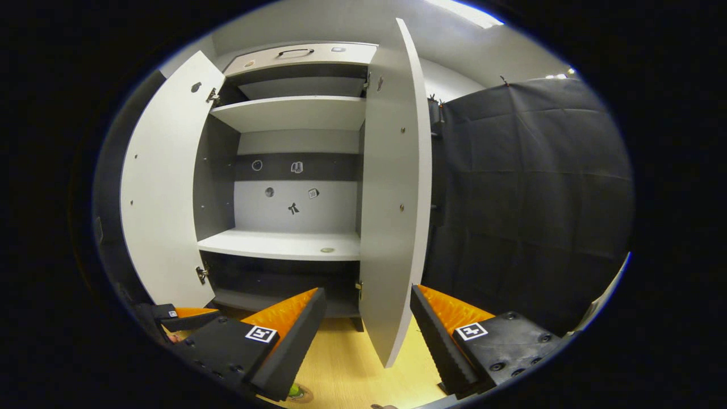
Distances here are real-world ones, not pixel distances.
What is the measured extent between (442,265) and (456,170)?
2.401 ft

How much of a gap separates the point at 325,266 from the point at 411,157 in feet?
2.136

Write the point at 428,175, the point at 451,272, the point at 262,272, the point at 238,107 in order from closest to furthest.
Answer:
the point at 428,175, the point at 238,107, the point at 262,272, the point at 451,272

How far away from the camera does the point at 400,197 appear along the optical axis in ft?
0.676

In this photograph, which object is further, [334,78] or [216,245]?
[334,78]

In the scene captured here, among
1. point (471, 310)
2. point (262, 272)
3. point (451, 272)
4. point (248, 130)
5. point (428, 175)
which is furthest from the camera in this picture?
point (451, 272)

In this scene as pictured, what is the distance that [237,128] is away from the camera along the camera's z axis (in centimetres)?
48.6

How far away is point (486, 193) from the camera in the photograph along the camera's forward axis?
829mm

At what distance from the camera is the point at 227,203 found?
0.515m

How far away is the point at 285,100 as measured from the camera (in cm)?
35.9

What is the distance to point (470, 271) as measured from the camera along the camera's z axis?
34.82 inches

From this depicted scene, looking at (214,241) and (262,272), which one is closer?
(214,241)

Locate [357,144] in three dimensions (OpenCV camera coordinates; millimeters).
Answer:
(-26, -269, 627)

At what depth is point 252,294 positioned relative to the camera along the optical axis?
0.483m

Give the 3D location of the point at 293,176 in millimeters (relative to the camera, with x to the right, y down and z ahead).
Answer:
(-251, -128, 599)

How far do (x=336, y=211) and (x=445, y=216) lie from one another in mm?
820

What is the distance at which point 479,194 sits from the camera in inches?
34.55

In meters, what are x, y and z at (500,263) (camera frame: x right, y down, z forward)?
(0.694, 0.318, 0.706)

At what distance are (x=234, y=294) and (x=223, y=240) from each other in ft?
0.793

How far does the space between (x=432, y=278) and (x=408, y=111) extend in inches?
51.91

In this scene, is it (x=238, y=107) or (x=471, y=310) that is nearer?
(x=471, y=310)

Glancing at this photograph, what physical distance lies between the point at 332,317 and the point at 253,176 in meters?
0.603

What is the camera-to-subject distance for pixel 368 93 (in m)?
0.365
